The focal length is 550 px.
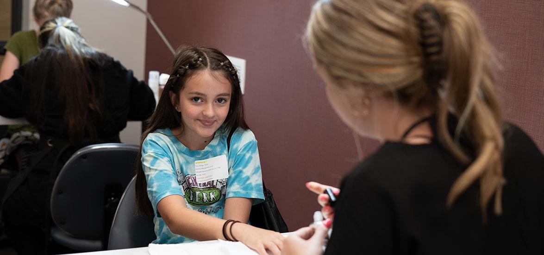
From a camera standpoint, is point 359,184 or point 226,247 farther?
point 226,247

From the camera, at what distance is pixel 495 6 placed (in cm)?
157

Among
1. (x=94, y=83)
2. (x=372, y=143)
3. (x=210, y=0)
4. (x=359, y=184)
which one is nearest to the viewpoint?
(x=359, y=184)

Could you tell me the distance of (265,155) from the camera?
2.87 metres

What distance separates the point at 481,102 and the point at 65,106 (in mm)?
2134

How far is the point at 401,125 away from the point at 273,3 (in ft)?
6.59

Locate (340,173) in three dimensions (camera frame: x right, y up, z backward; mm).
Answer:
(282, -189, -2262)

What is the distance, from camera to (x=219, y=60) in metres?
1.69

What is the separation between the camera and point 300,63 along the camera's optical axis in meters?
2.48

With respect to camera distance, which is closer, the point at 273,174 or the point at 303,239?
the point at 303,239

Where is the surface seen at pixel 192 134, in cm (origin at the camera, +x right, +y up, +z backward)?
(-24, -2, -168)

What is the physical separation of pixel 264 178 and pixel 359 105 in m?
2.11

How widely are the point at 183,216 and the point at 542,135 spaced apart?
0.96 metres

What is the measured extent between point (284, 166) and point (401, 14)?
196 centimetres

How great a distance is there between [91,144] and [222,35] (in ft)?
3.99

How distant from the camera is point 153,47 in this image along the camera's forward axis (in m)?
4.52

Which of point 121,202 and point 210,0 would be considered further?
point 210,0

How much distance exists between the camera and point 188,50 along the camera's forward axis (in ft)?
5.57

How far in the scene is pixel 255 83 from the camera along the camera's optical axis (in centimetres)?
293

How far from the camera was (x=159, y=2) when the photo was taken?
171 inches

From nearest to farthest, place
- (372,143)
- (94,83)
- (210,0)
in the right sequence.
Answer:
(372,143)
(94,83)
(210,0)

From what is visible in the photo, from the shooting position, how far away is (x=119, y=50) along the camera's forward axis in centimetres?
462

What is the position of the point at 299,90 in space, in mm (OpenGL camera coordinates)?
(125, 169, -2521)
